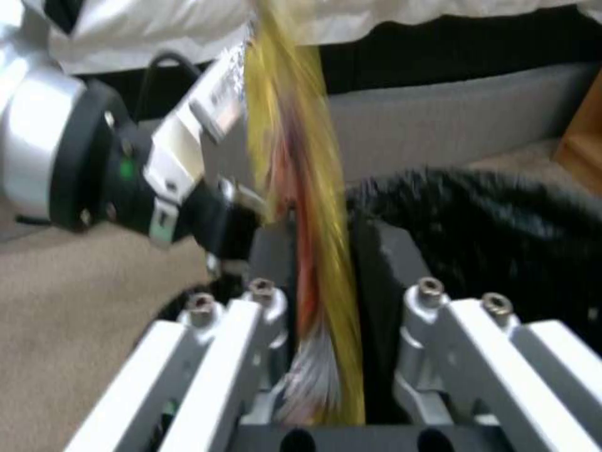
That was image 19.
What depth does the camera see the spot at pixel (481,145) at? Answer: 87 cm
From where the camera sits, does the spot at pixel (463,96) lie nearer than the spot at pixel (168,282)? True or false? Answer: false
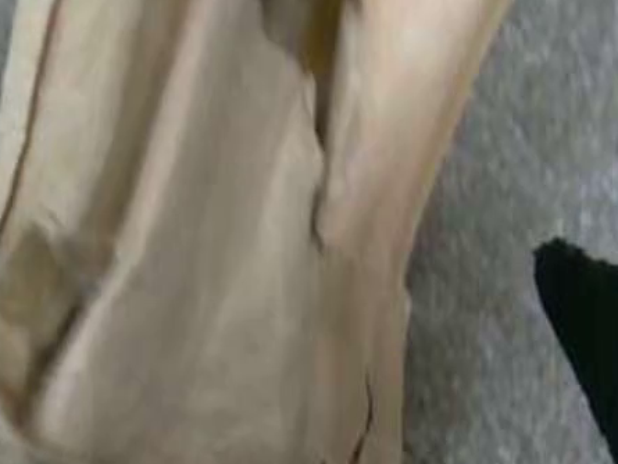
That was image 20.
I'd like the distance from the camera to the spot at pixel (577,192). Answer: 16 cm
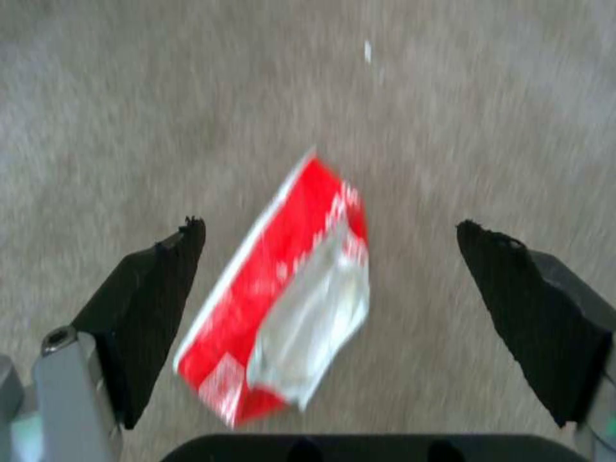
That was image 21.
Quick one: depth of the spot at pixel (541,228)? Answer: 26 cm
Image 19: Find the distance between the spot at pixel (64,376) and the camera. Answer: 51 cm
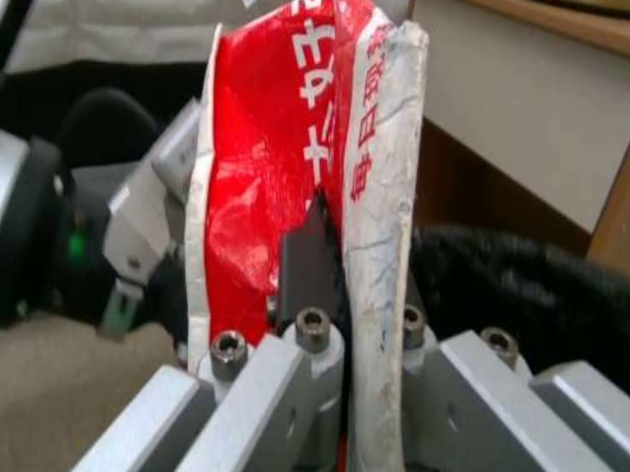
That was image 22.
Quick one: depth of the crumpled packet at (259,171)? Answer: 15 cm
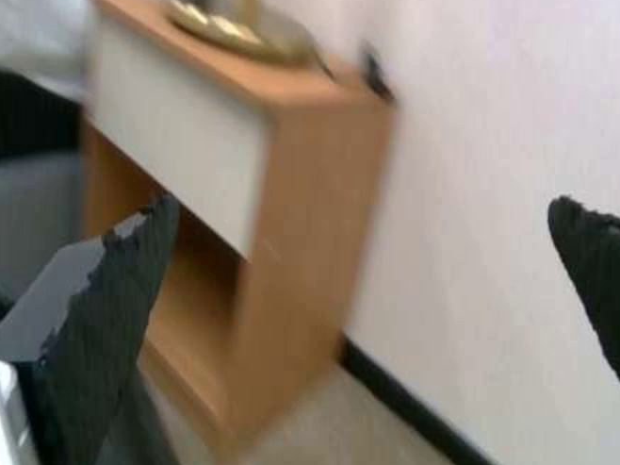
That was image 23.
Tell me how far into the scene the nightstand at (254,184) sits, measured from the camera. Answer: 56 cm
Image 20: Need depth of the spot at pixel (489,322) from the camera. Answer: 16 cm
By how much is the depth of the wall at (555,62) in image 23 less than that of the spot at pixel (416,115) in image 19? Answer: 11 cm
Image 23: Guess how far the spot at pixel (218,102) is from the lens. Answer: 57 cm
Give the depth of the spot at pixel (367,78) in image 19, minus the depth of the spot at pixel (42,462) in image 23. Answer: 61 cm
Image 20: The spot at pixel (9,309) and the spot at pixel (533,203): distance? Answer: 12 cm
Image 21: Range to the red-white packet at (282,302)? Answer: 21 cm
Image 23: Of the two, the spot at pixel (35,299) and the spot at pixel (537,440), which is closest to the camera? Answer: the spot at pixel (35,299)
